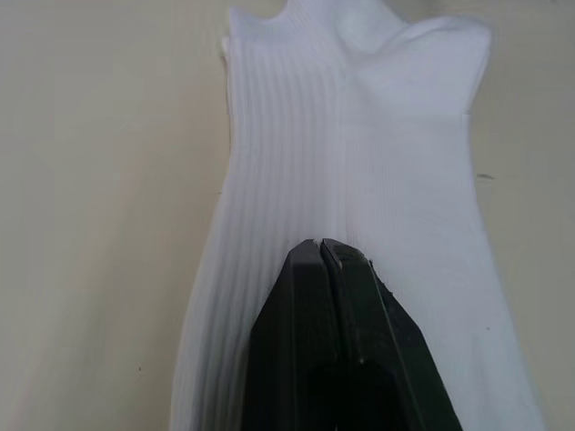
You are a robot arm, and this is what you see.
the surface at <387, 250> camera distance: 100 millimetres
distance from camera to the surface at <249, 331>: 77 millimetres
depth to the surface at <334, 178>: 108 millimetres
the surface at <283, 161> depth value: 108 millimetres
